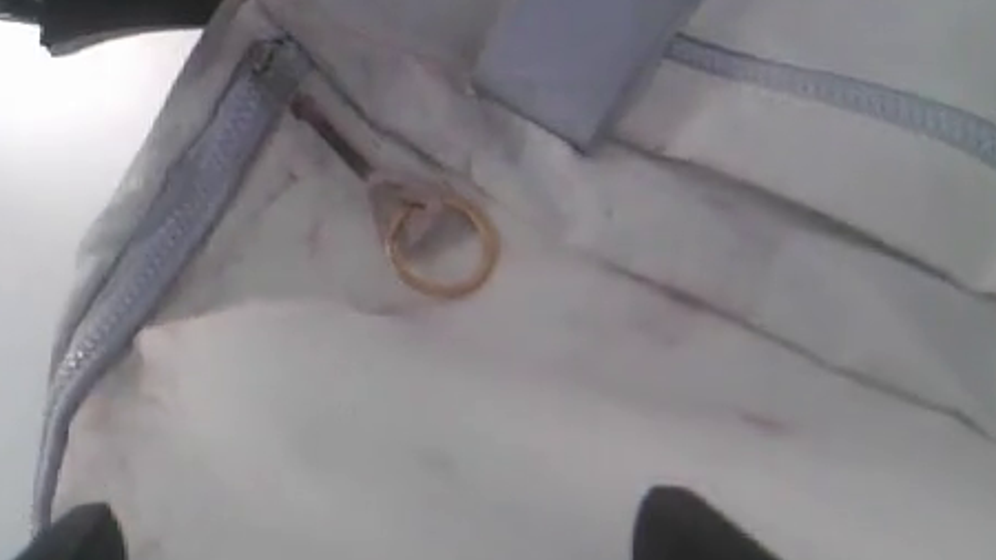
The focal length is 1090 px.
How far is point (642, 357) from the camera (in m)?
0.26
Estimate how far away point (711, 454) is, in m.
0.24
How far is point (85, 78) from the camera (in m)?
0.55
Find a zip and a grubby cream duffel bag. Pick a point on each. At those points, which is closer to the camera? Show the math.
Zip: pixel (202, 184), depth: about 31.1 cm
Grubby cream duffel bag: pixel (556, 372), depth: about 27.1 cm
Comparison: 27.1 < 31.1
Closer: grubby cream duffel bag
